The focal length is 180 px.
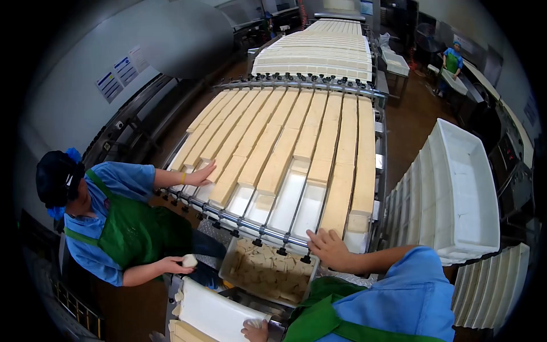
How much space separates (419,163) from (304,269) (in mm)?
1076

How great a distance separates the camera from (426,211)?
24.42 inches

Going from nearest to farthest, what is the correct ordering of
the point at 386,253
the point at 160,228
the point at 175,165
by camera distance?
the point at 386,253, the point at 160,228, the point at 175,165

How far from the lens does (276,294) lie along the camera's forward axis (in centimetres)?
104.2

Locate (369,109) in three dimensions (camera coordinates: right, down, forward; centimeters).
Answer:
(48.1, -36.7, 79.2)

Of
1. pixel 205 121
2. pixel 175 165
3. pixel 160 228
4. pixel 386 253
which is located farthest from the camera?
pixel 205 121

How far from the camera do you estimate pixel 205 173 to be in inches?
29.96

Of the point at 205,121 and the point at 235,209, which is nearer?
the point at 235,209

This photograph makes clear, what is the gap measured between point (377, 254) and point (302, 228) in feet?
0.966

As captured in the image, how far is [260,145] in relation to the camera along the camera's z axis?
79.2 centimetres

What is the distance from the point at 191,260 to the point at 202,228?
119.6cm

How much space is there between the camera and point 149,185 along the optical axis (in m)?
0.635

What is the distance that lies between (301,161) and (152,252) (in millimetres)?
774

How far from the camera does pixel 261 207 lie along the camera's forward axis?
26.42 inches

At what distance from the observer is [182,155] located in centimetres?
89.1

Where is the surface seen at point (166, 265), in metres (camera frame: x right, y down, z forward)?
(-0.441, 0.342, 0.516)

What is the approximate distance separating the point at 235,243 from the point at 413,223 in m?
1.239

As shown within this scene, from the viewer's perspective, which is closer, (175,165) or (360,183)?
(360,183)

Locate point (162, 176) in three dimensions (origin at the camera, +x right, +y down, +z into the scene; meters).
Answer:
(-0.614, -0.008, 0.774)

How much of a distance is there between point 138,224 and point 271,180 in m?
0.585

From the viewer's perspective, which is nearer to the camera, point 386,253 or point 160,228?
point 386,253

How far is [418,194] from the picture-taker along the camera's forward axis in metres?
0.748

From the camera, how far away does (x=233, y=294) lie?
1131mm
